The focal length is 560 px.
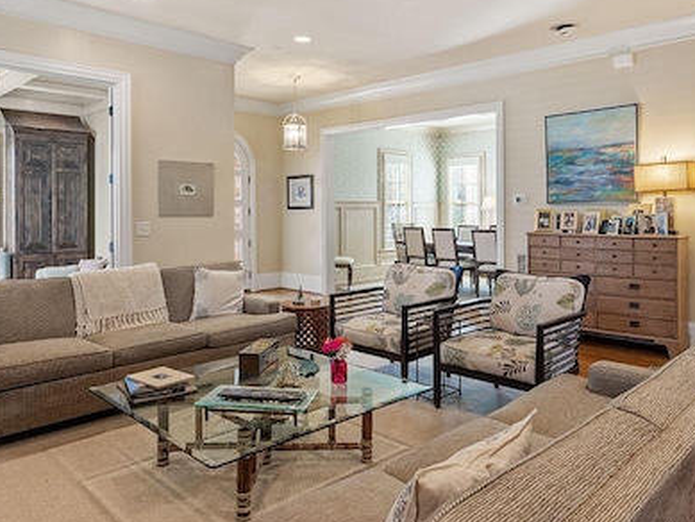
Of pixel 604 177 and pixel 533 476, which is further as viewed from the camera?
pixel 604 177

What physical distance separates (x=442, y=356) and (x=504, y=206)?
2.92 meters

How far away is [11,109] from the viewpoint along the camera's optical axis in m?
7.29

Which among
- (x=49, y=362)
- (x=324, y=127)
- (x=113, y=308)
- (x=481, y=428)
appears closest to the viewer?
(x=481, y=428)

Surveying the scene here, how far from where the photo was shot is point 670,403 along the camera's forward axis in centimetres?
133

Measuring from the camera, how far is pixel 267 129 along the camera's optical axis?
28.0 feet

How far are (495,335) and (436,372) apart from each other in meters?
0.46

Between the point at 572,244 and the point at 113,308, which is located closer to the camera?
the point at 113,308

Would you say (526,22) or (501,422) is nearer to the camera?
(501,422)

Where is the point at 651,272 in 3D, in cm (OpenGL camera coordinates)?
(256, -9, -459)

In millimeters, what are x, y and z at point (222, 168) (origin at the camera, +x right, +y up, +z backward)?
(-1224, 920, -5547)

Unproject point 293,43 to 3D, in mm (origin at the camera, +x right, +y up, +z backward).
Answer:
(-515, 2127, -5368)

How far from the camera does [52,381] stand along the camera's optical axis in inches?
126

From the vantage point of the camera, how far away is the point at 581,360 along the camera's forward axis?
4.53 metres

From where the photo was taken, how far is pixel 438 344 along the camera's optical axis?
3.50 metres

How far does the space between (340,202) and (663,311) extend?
5.17 metres

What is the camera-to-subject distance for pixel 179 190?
526 centimetres

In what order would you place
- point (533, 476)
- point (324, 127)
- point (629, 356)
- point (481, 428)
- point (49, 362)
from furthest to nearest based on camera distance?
point (324, 127) → point (629, 356) → point (49, 362) → point (481, 428) → point (533, 476)

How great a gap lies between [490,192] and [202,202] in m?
6.01

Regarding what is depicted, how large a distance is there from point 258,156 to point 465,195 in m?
4.07

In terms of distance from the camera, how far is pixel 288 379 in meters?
2.80

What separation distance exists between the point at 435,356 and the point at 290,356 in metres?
0.91

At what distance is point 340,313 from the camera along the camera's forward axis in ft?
14.8
